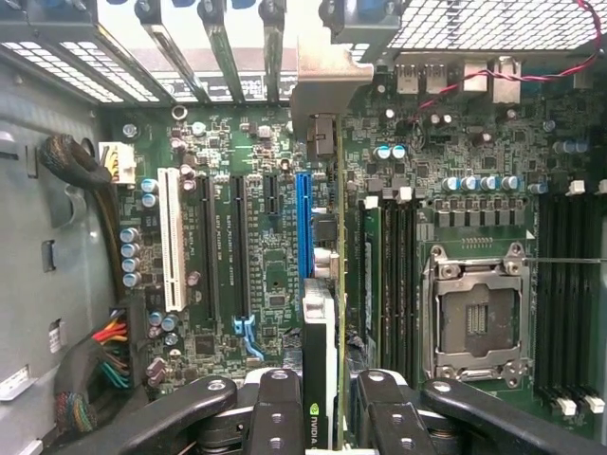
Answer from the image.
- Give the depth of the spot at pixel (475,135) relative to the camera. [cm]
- 24.2 cm
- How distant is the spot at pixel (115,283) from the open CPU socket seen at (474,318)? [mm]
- 236 mm
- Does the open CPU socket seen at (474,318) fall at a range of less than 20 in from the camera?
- Yep
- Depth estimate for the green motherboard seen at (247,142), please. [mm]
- 234 mm
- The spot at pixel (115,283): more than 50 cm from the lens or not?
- Nope
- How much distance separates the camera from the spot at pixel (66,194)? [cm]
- 18.1 cm
